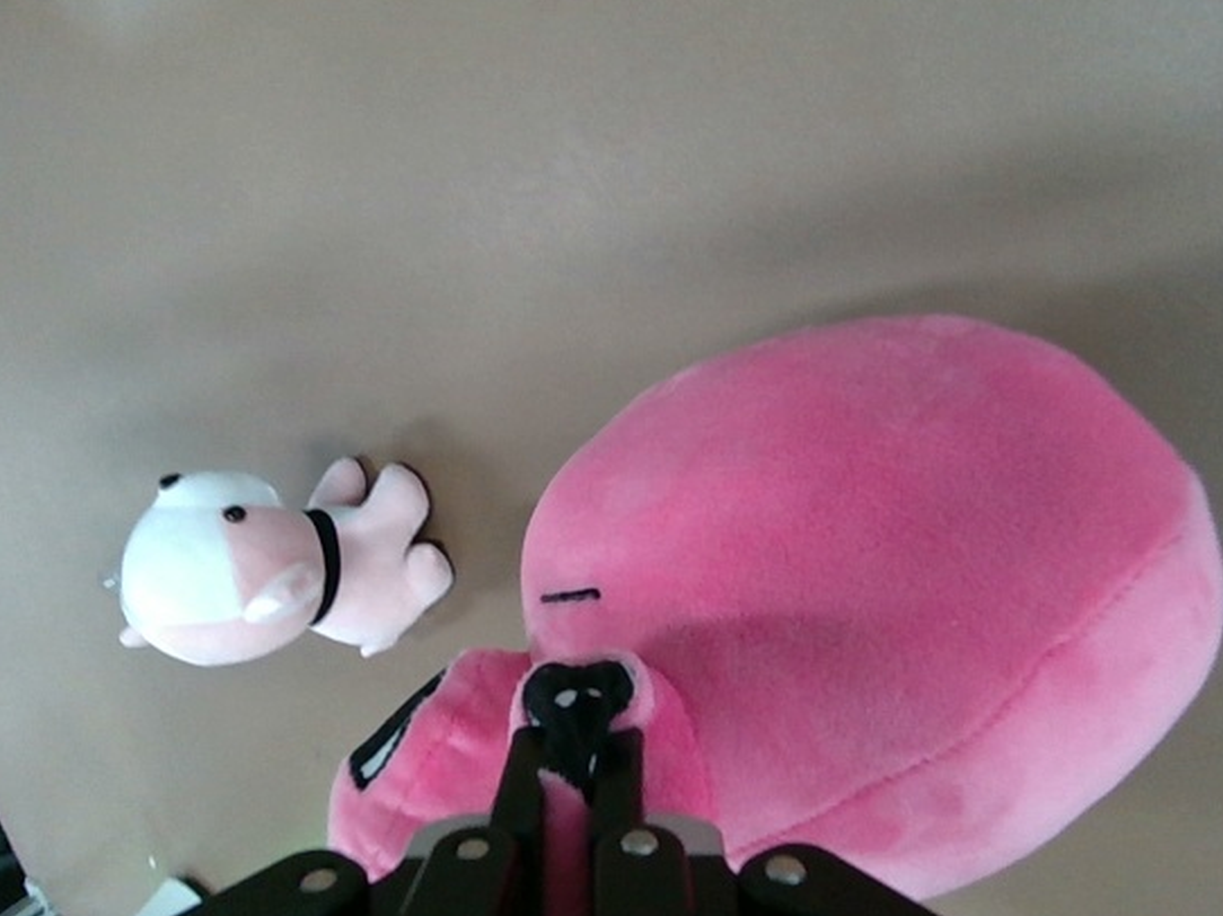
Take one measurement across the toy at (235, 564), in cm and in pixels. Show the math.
True size ~ 18.1 cm
Opposite edges: (123, 571), (440, 552)
Apparent size = sqrt((440 - 123)**2 + (571 - 552)**2) = 318 px
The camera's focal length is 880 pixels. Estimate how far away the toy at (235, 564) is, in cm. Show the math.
Distance = focal length * true size / apparent size = 880 * 18.1 / 318 = 50.1 cm
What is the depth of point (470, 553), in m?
0.57
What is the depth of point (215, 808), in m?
0.95
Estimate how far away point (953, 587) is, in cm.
16.8
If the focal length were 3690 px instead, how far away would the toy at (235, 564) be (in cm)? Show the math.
Distance = focal length * true size / apparent size = 3690 * 18.1 / 318 = 210.0 cm
